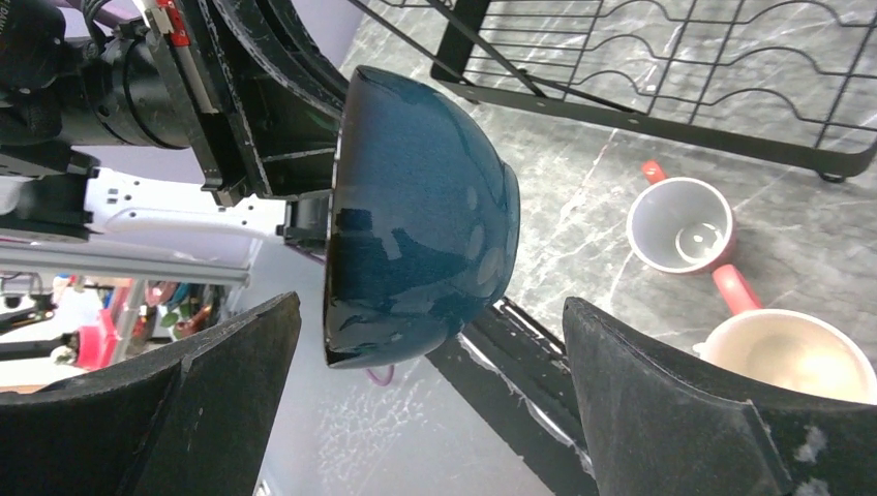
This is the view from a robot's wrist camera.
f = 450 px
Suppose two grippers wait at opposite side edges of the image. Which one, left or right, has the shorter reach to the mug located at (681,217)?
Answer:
right
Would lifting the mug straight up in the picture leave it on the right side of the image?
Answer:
yes
